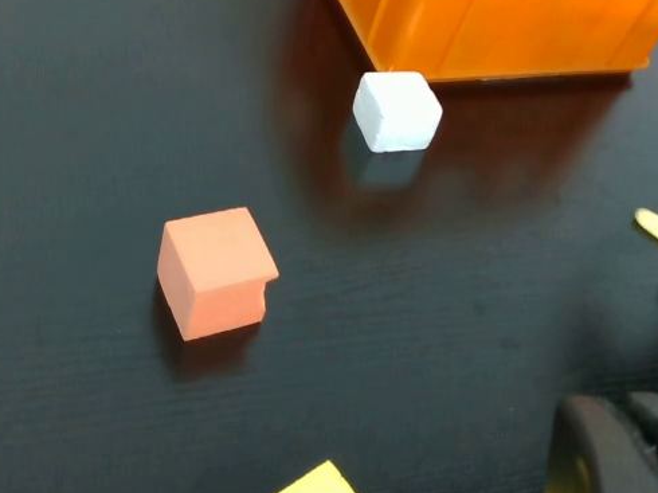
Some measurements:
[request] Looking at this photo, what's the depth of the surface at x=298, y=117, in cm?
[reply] about 44.7 centimetres
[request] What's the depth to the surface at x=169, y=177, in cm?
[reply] about 39.4 centimetres
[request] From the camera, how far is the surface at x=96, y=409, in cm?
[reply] about 30.9 centimetres
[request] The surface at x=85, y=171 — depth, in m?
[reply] about 0.382 metres
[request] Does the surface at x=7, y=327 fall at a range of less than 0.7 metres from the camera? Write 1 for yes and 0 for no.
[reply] 1
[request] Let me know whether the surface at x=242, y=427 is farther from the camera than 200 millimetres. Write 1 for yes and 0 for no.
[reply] 1
